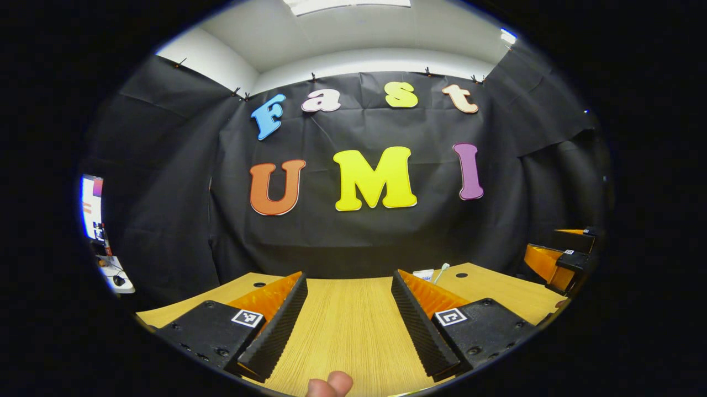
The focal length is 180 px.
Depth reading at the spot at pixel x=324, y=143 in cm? Approx. 47.7 cm.
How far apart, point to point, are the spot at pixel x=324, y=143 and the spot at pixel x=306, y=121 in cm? Approx. 11.8 cm.
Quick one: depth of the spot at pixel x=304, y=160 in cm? Approx. 48.4 cm.
